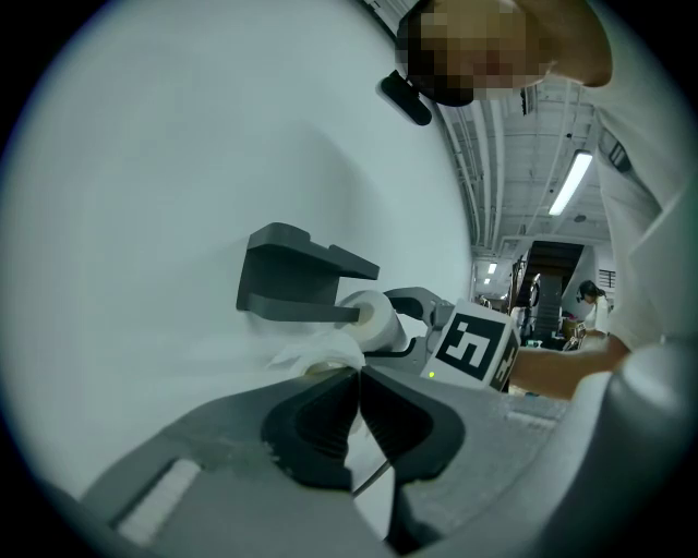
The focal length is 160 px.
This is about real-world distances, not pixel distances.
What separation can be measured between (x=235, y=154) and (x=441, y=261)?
0.992 m

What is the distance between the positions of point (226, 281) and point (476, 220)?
9.855ft

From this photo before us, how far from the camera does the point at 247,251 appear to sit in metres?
0.187

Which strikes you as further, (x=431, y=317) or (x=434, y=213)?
(x=434, y=213)

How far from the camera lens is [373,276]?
9.51 inches

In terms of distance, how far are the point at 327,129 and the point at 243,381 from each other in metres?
0.450

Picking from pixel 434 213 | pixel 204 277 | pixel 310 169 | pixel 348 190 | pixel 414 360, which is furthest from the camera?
pixel 434 213

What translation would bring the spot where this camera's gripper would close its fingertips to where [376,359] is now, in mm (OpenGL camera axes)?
(29, -57, -109)

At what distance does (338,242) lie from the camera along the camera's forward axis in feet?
0.992

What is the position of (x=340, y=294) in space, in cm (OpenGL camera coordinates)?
(-2.0, -2.7, -32.3)

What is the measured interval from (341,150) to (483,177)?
76.30 inches

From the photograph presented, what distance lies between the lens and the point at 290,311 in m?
0.163

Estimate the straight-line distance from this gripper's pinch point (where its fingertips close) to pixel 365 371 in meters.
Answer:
0.015

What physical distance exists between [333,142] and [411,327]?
621mm

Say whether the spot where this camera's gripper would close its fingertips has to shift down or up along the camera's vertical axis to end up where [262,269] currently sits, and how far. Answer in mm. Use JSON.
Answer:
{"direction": "up", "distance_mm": 69}

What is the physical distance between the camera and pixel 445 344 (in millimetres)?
146

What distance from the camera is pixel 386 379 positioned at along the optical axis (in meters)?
0.080

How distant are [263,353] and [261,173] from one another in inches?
10.00

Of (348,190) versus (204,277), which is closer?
(204,277)

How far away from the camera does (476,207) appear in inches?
72.53

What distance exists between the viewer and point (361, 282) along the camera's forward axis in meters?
0.367

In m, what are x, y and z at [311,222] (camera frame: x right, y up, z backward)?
(-0.064, 0.094, -0.252)

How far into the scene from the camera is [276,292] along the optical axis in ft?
0.733

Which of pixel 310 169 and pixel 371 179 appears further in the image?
pixel 371 179

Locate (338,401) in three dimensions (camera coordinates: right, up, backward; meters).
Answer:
(-0.007, -0.065, -0.077)

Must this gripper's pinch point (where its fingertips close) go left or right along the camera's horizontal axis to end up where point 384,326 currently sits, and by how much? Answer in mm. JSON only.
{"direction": "right", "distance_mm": 37}

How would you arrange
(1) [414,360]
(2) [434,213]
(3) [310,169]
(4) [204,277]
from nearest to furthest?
(4) [204,277] < (1) [414,360] < (3) [310,169] < (2) [434,213]
